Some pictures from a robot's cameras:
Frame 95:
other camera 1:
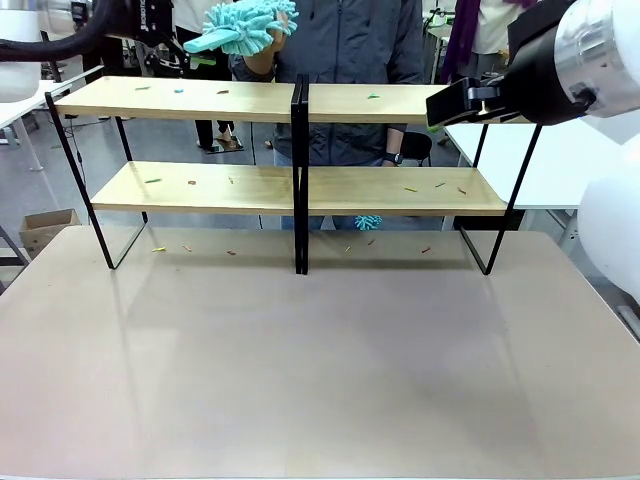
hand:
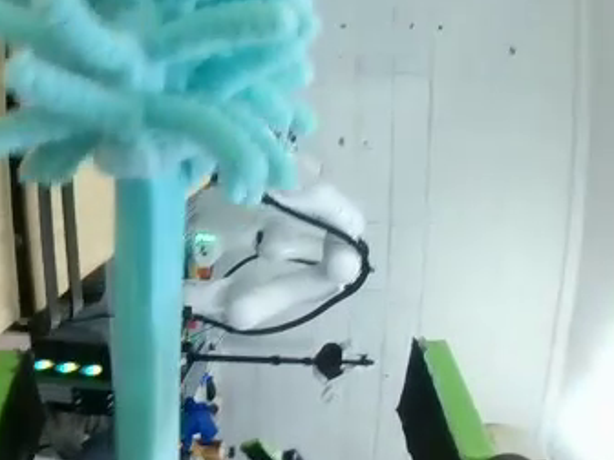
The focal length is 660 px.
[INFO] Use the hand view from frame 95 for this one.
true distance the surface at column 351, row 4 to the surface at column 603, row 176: 1.51 m
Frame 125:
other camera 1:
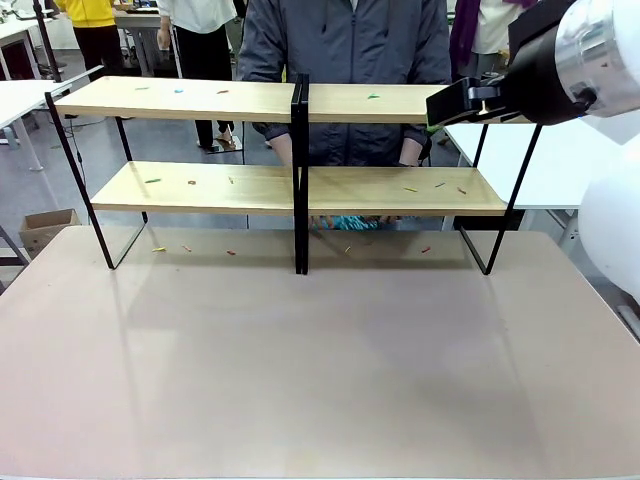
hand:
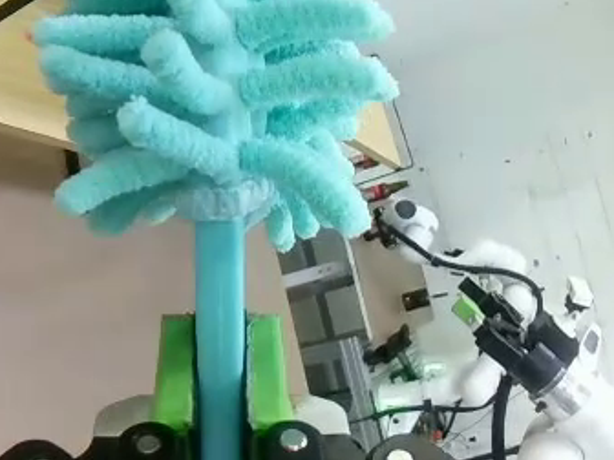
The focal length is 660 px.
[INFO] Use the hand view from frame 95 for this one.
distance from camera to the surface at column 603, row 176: 2.95 m
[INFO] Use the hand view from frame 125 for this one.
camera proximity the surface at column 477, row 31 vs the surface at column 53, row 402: the surface at column 53, row 402
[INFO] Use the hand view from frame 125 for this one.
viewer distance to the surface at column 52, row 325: 0.70 m
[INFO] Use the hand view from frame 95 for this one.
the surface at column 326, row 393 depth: 3.72 m
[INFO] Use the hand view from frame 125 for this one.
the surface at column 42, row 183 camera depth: 0.75 m
